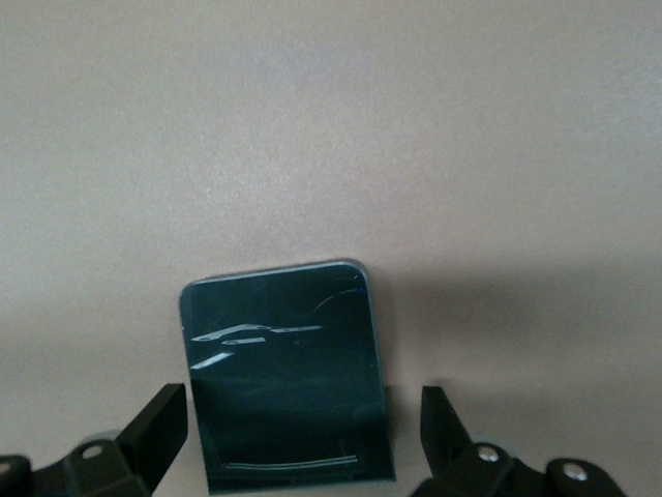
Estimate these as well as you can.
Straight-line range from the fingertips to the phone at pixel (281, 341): 0.031 metres.
